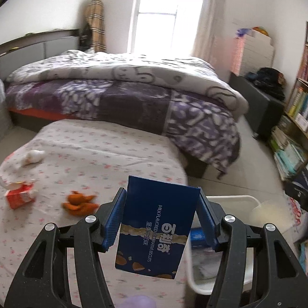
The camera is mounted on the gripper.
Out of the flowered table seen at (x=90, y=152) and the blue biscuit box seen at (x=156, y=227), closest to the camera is the blue biscuit box.
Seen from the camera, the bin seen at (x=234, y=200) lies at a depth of 31.8 cm.
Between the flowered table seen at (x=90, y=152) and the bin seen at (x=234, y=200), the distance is 40.2 cm.
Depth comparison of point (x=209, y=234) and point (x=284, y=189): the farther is point (x=284, y=189).
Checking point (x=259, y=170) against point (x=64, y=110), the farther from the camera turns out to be point (x=259, y=170).
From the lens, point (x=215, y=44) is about 161.3 cm away.
